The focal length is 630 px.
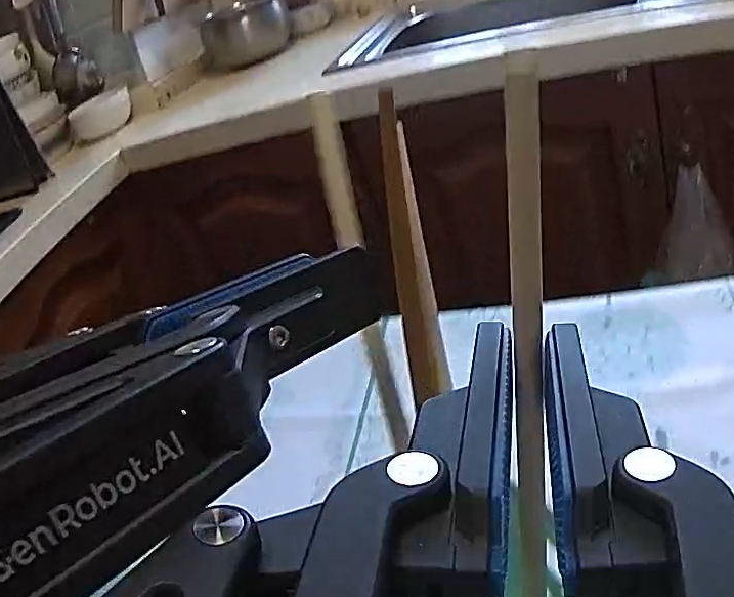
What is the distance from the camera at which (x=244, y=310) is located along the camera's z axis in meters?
0.14

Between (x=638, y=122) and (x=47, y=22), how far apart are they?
0.94 metres

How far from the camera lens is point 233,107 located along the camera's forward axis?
0.76m

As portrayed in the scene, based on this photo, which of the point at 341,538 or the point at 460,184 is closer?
the point at 341,538

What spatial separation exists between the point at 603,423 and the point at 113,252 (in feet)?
2.80

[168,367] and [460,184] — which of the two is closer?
[168,367]

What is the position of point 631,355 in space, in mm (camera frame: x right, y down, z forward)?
(157, 38, 362)

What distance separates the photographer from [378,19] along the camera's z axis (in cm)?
101.4

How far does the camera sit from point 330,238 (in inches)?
30.63

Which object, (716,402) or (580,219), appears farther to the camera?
(580,219)

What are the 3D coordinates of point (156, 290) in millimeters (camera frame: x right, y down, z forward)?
(-313, -3, 908)

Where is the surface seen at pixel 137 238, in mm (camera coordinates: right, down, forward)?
(-331, -74, 870)

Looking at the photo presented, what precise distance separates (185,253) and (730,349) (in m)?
0.71

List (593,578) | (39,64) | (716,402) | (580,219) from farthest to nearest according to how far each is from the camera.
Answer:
(39,64) → (580,219) → (716,402) → (593,578)

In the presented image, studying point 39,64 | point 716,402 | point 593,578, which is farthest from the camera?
point 39,64

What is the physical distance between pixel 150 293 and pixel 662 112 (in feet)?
2.38

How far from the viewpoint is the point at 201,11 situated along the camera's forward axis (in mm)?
1069

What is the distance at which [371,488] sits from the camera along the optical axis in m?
0.08

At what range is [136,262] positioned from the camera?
883 mm

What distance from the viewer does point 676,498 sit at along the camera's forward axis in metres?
0.07

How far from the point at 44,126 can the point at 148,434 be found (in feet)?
3.29

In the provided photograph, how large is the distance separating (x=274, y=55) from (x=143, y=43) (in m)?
0.23

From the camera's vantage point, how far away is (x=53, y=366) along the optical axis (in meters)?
0.13
